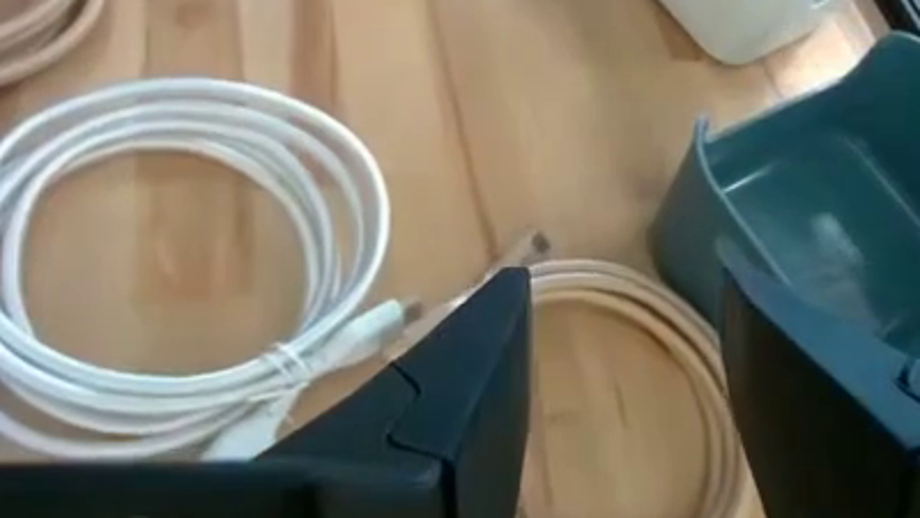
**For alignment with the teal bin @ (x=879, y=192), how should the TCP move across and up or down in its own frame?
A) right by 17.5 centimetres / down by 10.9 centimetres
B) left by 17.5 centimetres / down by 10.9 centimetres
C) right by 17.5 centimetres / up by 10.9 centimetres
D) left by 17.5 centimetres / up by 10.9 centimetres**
A

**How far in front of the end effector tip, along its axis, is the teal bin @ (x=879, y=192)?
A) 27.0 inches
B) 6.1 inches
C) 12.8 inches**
C

